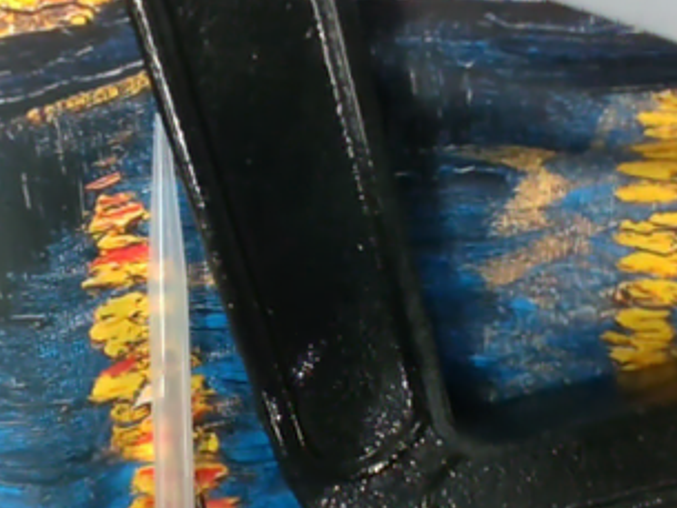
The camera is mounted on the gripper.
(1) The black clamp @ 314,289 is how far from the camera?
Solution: 9 inches
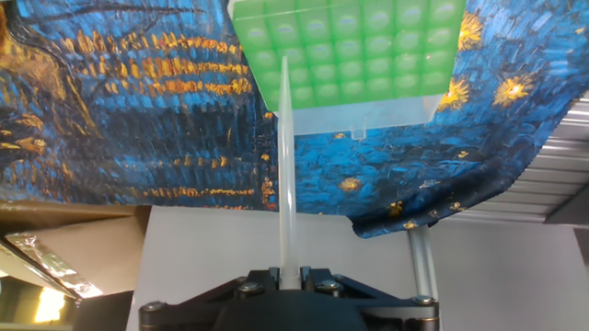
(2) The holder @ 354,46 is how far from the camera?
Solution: 9 inches
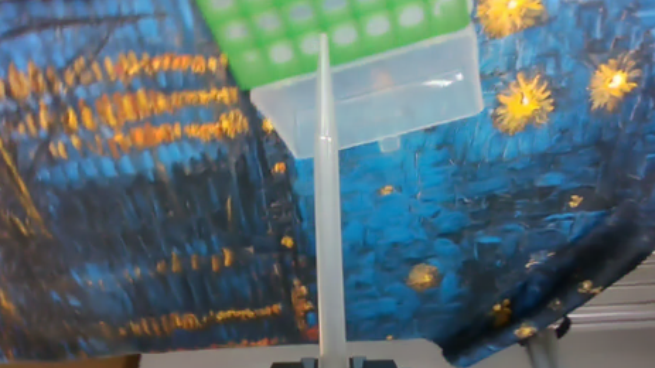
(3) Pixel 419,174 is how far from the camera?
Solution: 23 inches
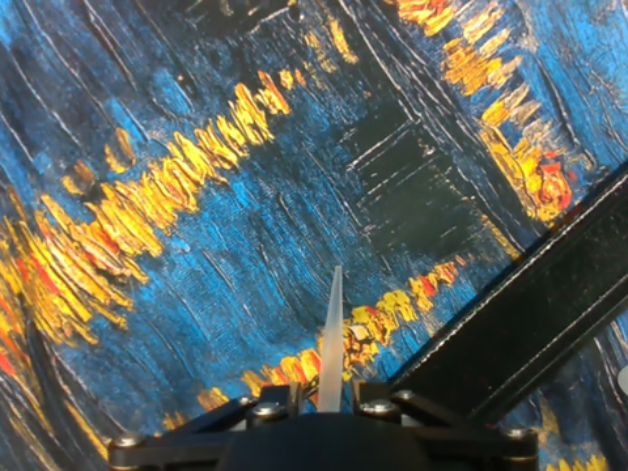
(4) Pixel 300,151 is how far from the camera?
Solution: 10 inches
